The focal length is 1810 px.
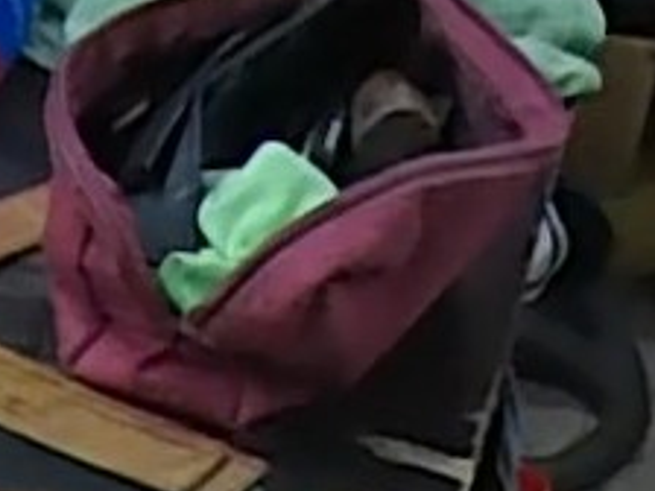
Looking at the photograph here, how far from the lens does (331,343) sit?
47.1 cm

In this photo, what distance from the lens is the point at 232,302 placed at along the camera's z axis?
17.91 inches

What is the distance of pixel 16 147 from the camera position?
58.9 cm

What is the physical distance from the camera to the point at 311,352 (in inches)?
18.46

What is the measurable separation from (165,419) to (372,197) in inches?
3.10

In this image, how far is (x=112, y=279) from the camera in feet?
1.53

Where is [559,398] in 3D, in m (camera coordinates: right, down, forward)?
(0.210, 0.139, 1.701)

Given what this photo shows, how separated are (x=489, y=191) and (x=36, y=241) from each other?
135 millimetres

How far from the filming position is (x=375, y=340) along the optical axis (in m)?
0.48

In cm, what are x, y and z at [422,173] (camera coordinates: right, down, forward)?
(2.4, -1.9, 47.2)

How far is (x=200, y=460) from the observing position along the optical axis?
17.93 inches

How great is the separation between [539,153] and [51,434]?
0.15m

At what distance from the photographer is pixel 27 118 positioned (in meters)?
0.60

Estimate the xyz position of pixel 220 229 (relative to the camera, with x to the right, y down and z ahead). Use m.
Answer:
(-0.029, -0.004, 0.485)

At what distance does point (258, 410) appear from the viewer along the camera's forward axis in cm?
47.8
